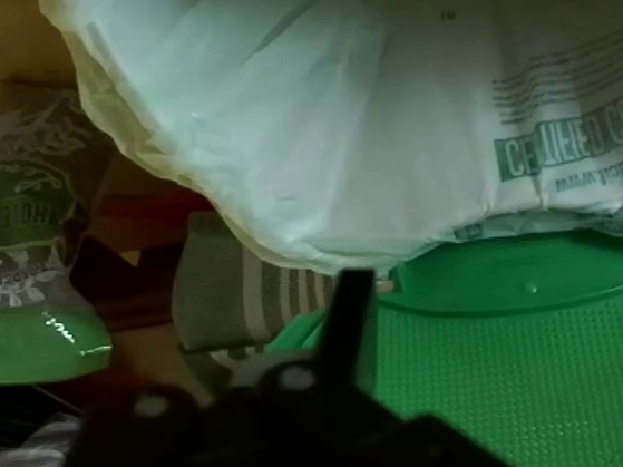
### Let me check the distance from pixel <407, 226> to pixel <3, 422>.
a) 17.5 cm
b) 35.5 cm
b)

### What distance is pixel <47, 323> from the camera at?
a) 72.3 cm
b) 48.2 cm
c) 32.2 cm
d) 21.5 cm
b)

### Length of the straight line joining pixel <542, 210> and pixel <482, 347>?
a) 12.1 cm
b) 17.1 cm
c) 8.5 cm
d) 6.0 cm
d)

